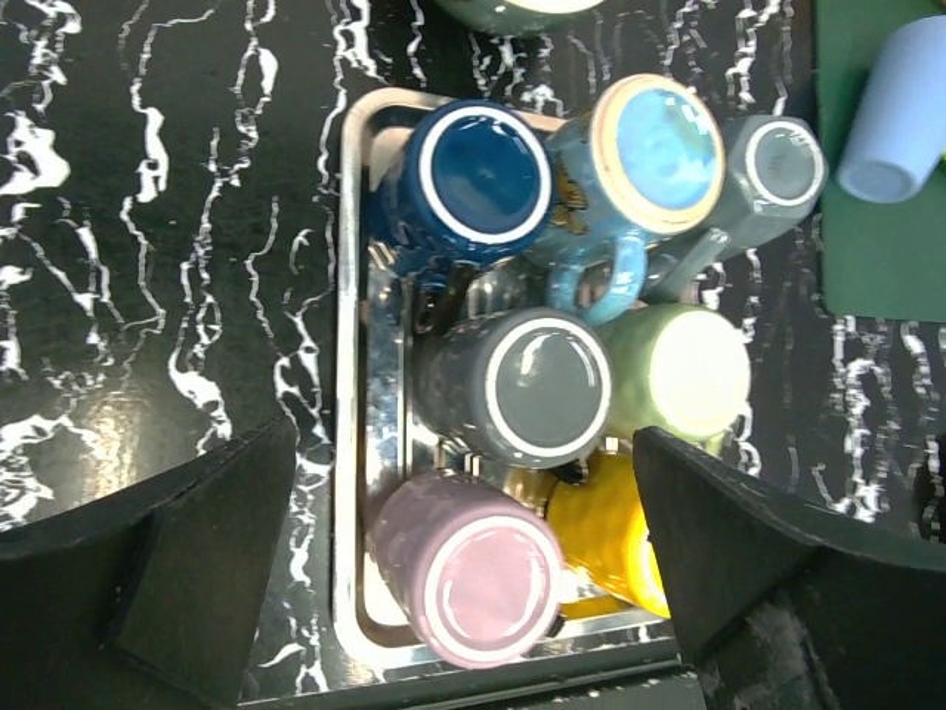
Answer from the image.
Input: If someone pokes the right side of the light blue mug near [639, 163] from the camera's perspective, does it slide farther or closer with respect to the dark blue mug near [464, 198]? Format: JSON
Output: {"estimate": "closer"}
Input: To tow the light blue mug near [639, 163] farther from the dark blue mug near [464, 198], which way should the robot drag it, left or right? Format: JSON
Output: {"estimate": "right"}
